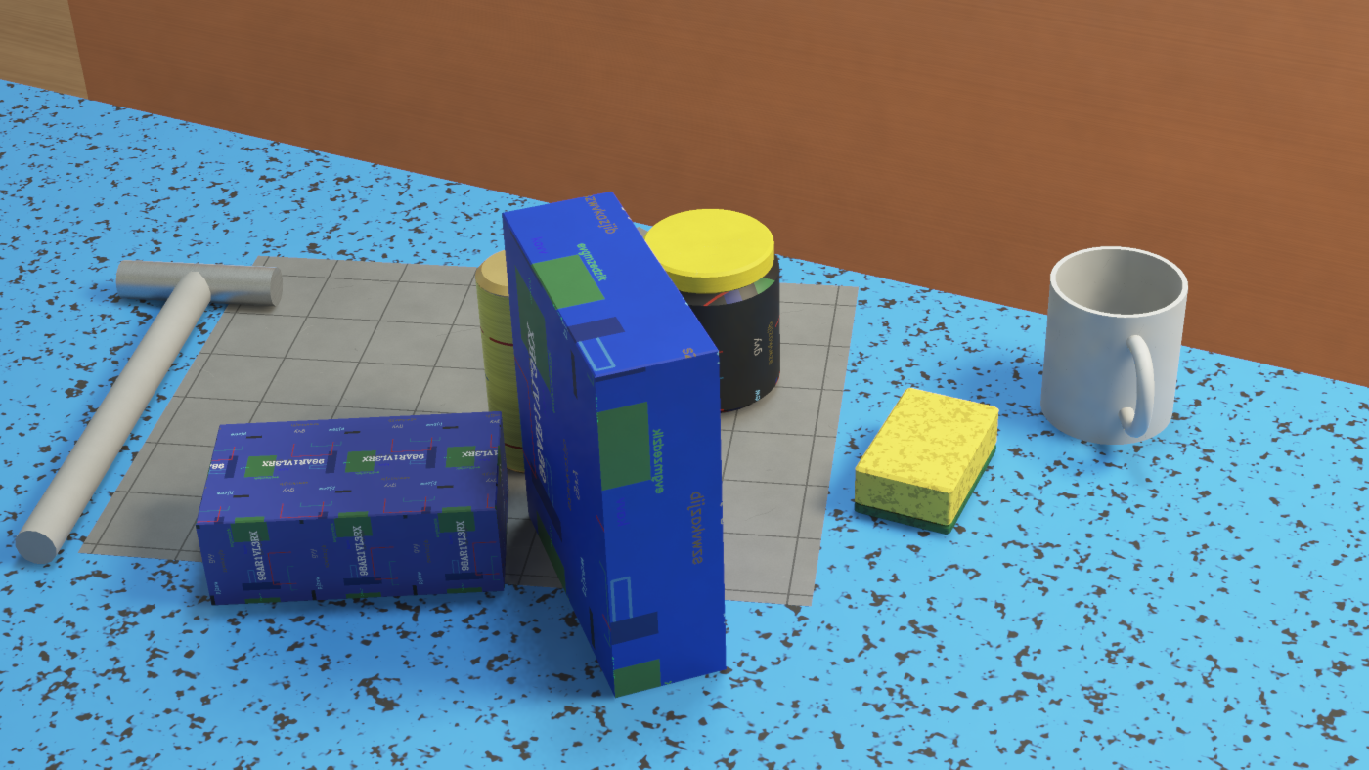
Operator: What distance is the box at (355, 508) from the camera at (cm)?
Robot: 116 cm
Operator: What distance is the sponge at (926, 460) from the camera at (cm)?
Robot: 123 cm
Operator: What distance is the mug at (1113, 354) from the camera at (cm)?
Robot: 126 cm
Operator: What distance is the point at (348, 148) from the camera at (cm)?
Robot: 201 cm
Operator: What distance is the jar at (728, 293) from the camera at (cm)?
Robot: 128 cm
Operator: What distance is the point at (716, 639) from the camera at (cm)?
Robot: 112 cm
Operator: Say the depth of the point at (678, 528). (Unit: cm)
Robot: 107 cm
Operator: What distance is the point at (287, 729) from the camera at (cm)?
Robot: 111 cm
